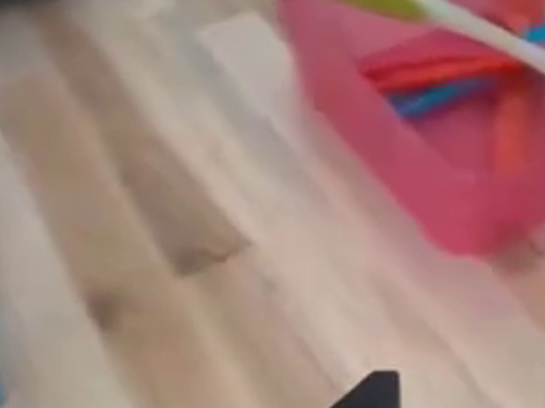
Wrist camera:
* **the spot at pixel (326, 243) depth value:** 377 mm
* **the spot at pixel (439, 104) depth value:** 436 mm
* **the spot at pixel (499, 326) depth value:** 332 mm
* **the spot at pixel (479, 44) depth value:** 474 mm
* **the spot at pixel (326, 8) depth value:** 446 mm
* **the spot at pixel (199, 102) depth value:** 463 mm
